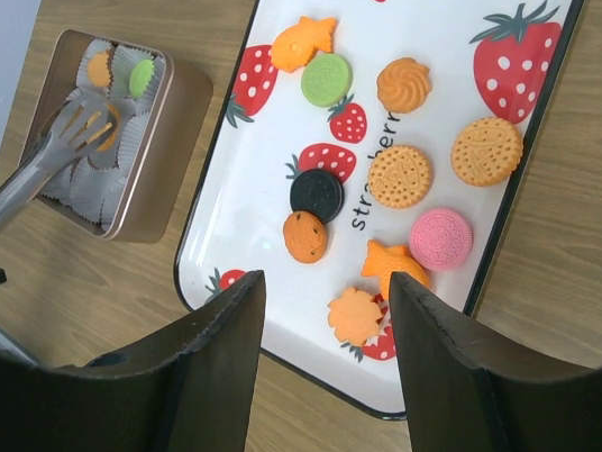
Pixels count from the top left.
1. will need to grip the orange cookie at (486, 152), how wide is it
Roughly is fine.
Around 5 cm, I'd say.
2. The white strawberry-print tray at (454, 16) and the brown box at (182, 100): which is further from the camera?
I'd go with the brown box.
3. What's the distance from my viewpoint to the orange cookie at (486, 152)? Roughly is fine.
It's about 29 cm away.
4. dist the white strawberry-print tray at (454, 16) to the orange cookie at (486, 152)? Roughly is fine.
It's about 11 cm.
